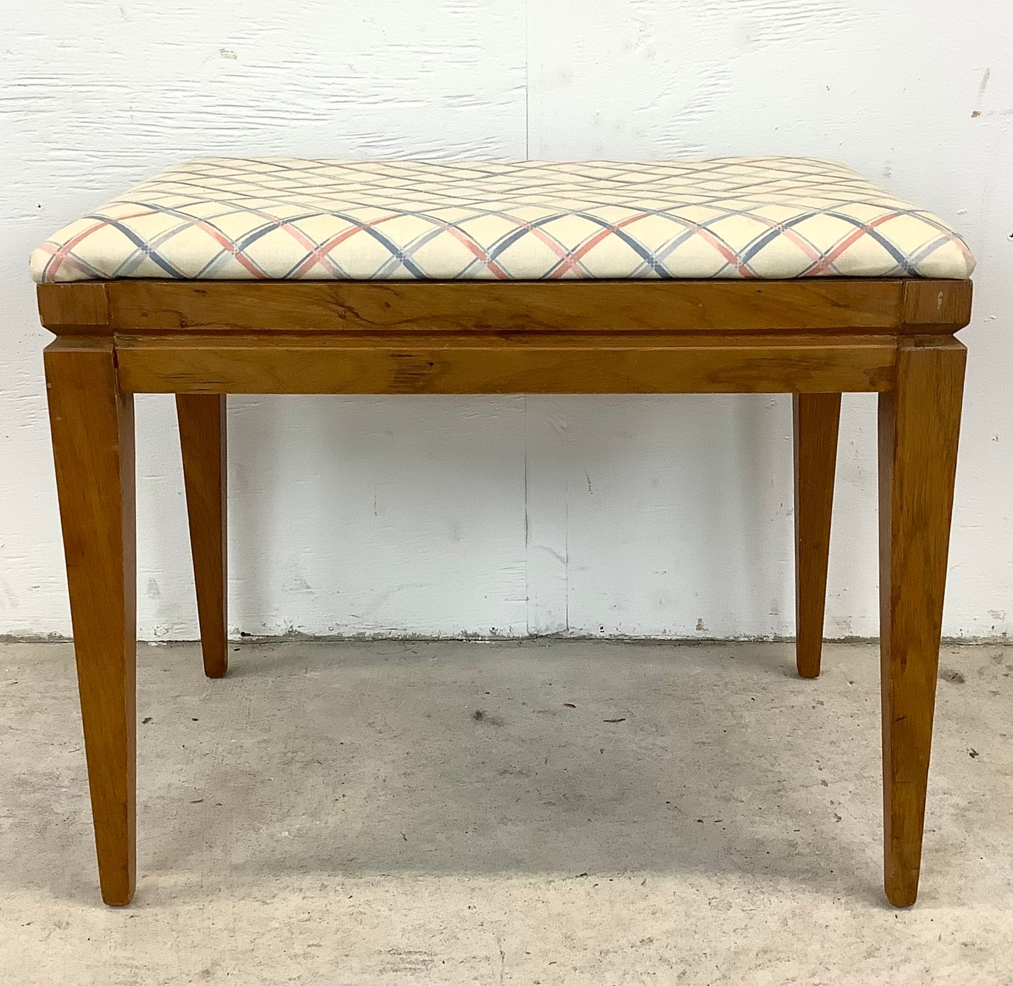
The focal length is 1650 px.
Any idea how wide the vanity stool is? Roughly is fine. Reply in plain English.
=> The vanity stool measures 52 centimeters across.
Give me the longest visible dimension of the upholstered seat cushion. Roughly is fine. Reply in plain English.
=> End to end, the upholstered seat cushion spans about 50 centimeters.
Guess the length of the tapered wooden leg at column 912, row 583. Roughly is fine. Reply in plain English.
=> Taking its longest dimension, the tapered wooden leg at column 912, row 583 measures about 33 centimeters.
